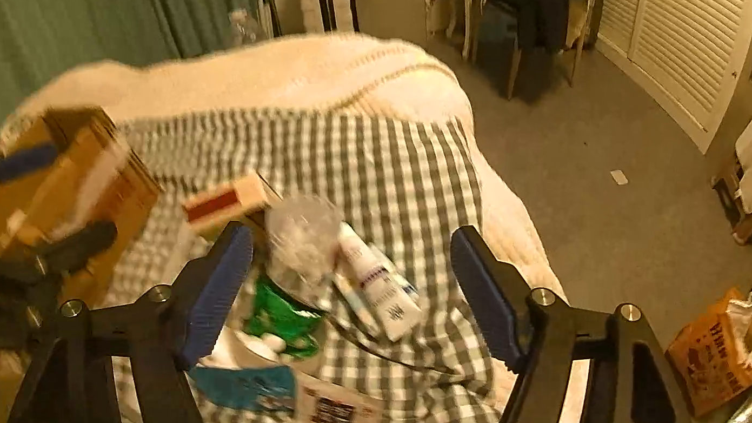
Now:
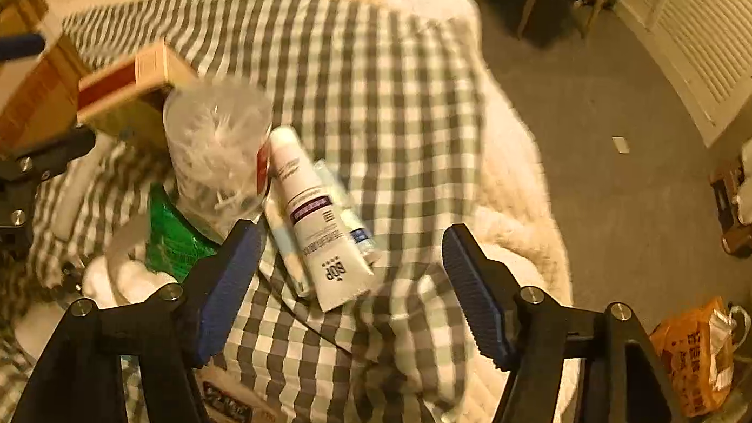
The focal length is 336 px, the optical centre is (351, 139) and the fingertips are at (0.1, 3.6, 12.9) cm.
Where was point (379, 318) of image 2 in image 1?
[429, 339]
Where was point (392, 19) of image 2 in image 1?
[405, 129]
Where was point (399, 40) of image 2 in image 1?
[413, 147]
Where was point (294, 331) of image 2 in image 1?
[370, 360]
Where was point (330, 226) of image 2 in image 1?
[389, 286]
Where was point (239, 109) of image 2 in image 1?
[316, 217]
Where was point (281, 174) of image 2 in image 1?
[350, 257]
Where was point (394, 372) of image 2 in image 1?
[444, 369]
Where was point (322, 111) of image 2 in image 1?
[366, 208]
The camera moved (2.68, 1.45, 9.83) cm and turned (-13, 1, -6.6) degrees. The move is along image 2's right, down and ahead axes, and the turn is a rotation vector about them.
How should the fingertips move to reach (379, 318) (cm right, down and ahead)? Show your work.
Match in image 1: (429, 339)
Lens distortion: too large to triangulate
Depth ≈ 15.8 cm
Right of the camera ≈ 1.4 cm
Down from the camera ≈ 9.4 cm
From the fingertips = (right, down, depth) − fingertips = (1.4, 9.4, 15.8) − (0.1, 3.6, 12.9) = (1.3, 5.8, 2.9) cm
Is that point where the fingertips would close? no
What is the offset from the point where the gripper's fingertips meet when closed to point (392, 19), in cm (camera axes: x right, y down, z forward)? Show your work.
Match in image 1: (405, 129)
Lens distortion: too large to triangulate
Depth ≈ 29.2 cm
Right of the camera ≈ 3.8 cm
Down from the camera ≈ -11.0 cm
From the fingertips = (right, down, depth) − fingertips = (3.8, -11.0, 29.2) − (0.1, 3.6, 12.9) = (3.7, -14.6, 16.3) cm
Is that point where the fingertips would close? no
